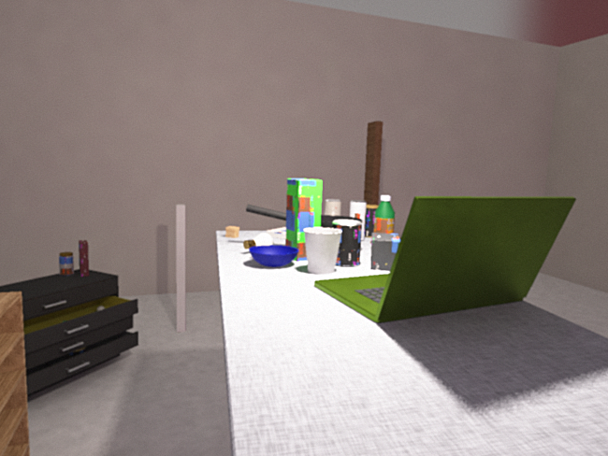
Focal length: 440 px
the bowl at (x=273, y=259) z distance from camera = 1026 mm.
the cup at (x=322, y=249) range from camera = 988 mm.
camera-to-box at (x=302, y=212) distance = 1113 mm.
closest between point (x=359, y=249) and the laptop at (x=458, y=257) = The laptop at (x=458, y=257).
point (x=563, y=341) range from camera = 646 mm.
